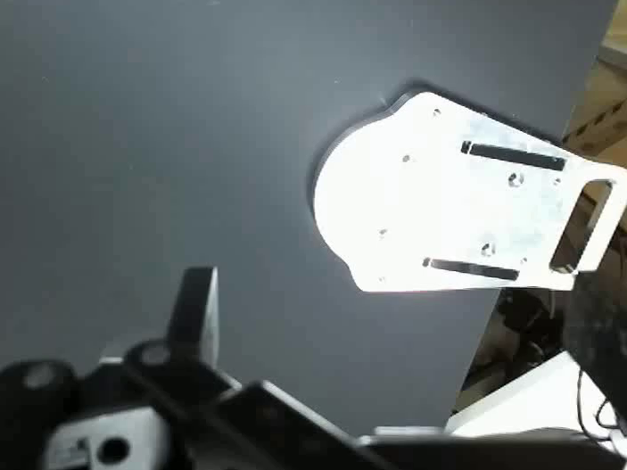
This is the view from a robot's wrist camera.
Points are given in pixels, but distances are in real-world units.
Question: Length of the straight line joining point <413, 45> and point <375, 452>?
Answer: 0.49 m.

Question: how far away is point <75, 116> from the camera in this shot
Answer: 0.52 m.

Question: What's the distance from my viewpoint to point <413, 45>?
Answer: 0.54 m.

Question: Give the depth of point <292, 190> relative to the camera.
Answer: 0.58 m.

Question: How far is point <22, 292> from where the picture was taken?
Answer: 0.59 m.

Question: I want to know how far point <22, 292> is from point <292, 190>.
Answer: 0.26 m.

Question: Along the viewing direction, how far away is point <435, 60>?
Answer: 0.55 m.

